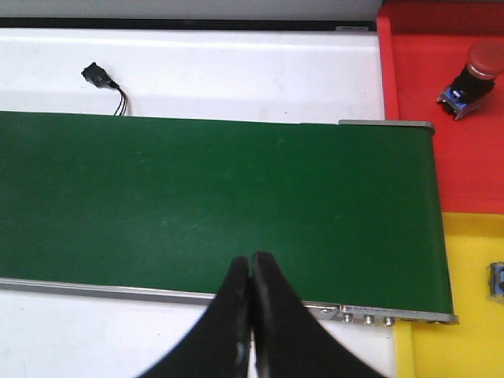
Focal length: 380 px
With the picture turned half a revolution, where would the red button near <485, 54> lie relative to the gripper, left or right?
left
For the yellow tray near <466, 350> to come late in a sideways sweep across the picture, which side should the sweep start on, right or left?
left
